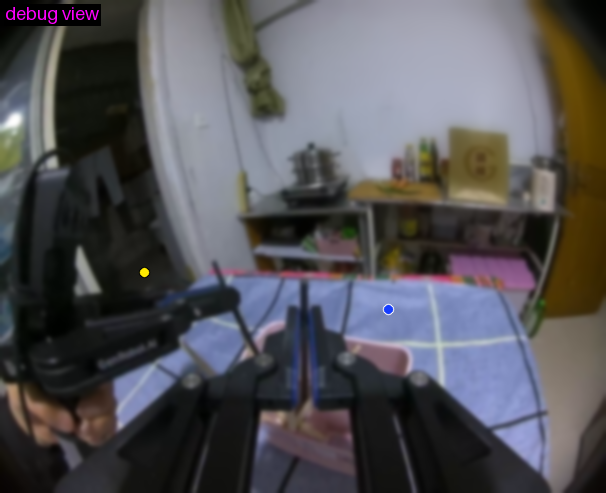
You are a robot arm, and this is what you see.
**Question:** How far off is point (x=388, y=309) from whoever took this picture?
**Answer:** around 40.2 cm

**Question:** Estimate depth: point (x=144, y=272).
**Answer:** around 249.9 cm

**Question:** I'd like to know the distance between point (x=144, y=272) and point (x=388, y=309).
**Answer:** around 302.9 cm

